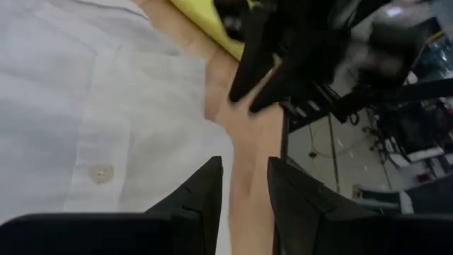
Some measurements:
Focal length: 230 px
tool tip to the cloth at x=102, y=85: 21.2 centimeters
